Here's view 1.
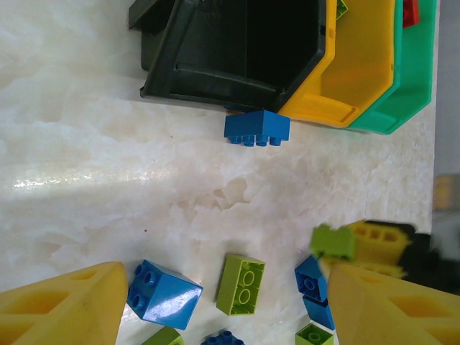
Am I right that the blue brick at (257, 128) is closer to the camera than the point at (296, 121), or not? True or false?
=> true
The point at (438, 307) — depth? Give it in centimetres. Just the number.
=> 6.6
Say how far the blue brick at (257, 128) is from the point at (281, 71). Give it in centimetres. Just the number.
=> 5.3
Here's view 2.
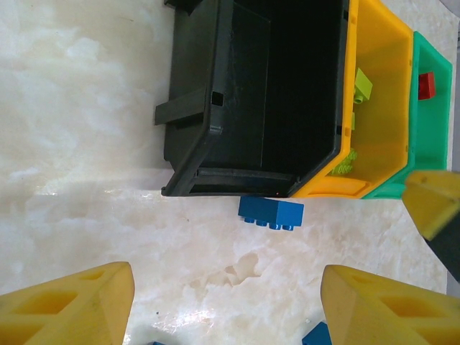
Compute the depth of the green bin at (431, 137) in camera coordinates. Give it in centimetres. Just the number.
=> 36.7
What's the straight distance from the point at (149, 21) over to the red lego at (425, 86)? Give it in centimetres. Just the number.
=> 34.1
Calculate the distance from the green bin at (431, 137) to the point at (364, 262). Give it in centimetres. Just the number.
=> 19.1
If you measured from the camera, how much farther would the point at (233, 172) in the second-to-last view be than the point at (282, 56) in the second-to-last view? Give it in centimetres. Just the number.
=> 3.5
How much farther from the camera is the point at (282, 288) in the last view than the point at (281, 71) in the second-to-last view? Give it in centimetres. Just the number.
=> 7.1
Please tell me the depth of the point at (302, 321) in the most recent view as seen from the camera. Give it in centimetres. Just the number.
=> 32.2
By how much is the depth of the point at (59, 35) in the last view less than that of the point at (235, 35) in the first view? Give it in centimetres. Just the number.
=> 8.0
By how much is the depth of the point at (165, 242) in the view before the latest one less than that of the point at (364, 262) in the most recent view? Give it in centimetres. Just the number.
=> 17.9
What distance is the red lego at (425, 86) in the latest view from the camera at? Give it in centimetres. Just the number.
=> 35.2
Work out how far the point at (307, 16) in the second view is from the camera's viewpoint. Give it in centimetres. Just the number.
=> 23.8
